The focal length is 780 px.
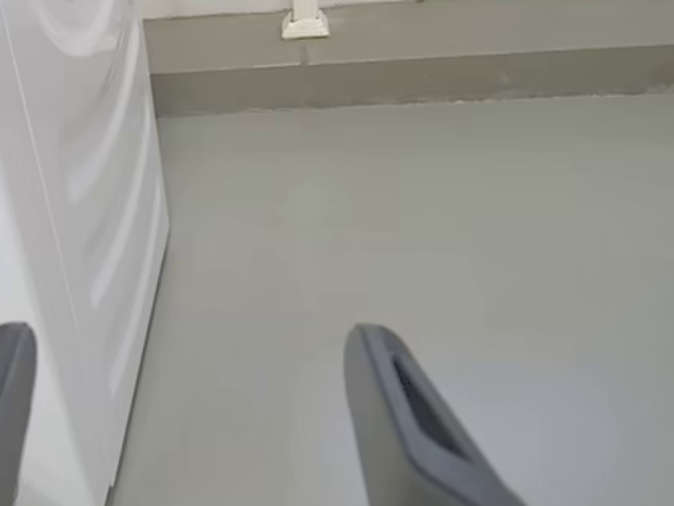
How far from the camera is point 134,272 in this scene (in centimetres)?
72.3

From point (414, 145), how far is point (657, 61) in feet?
1.208

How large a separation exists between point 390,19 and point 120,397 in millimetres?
901

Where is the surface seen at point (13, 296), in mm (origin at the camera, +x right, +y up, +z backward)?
(-188, -25, -431)

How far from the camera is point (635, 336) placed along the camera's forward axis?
2.615 feet

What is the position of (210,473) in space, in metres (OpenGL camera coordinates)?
(-0.106, -0.186, -0.646)

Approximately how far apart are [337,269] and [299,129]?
35.5 cm

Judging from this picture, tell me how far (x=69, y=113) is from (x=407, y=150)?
0.664 meters

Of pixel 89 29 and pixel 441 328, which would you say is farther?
pixel 441 328

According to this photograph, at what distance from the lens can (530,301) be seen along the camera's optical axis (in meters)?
0.839

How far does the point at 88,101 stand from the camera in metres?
0.565

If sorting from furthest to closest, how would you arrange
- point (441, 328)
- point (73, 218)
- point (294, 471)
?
point (441, 328) > point (294, 471) > point (73, 218)

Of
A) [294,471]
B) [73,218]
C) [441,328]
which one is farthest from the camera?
[441,328]

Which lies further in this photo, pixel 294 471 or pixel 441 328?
pixel 441 328

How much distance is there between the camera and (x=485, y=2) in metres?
1.390

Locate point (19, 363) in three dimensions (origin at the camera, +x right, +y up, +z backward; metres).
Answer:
(-0.038, -0.013, -0.088)

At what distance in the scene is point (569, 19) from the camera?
130.2cm

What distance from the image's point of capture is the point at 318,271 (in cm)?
88.4

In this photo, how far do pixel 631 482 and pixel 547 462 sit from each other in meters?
0.060

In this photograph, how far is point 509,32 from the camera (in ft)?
4.174

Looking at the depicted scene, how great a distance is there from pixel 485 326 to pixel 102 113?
1.399ft

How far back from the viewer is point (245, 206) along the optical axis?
39.36 inches

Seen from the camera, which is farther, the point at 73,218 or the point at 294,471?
the point at 294,471
